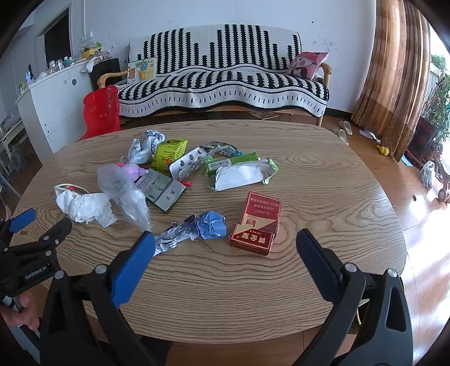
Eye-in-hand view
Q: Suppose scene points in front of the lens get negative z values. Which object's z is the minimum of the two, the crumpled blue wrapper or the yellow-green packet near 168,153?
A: The yellow-green packet.
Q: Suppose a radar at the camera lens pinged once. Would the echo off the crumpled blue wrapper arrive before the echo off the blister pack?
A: Yes.
